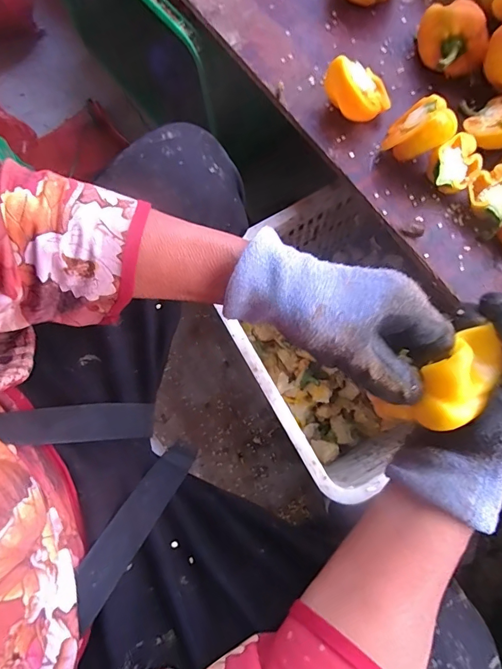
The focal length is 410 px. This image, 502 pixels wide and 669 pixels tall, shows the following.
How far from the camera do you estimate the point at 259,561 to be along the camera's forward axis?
0.34 m

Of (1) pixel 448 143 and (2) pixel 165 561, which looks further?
(1) pixel 448 143

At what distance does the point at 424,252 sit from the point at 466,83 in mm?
234

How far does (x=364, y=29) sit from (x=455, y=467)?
0.53 metres

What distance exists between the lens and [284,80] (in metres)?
0.49

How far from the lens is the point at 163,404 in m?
0.80

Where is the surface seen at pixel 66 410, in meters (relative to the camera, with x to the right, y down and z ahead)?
(-0.158, 0.065, 0.351)

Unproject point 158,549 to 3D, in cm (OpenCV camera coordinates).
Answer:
(-7.9, 18.3, 35.1)

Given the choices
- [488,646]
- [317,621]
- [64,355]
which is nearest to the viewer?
[317,621]

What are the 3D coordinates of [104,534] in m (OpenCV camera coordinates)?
(-0.117, 0.160, 0.329)

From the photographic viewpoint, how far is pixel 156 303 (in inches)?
15.26

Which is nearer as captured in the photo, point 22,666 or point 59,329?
point 22,666

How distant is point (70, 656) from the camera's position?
24.7 cm

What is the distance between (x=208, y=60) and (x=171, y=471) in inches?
20.84

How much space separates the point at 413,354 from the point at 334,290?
0.07 m

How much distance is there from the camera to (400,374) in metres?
0.24

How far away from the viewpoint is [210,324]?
817 mm

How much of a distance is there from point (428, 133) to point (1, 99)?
968 millimetres

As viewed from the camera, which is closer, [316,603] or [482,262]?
[316,603]

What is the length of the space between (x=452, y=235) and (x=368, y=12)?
0.32 m

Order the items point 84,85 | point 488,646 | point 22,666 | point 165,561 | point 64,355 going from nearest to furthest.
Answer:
point 22,666 → point 488,646 → point 165,561 → point 64,355 → point 84,85

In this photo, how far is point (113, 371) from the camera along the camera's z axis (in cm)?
38.5

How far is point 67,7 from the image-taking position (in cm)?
91.5
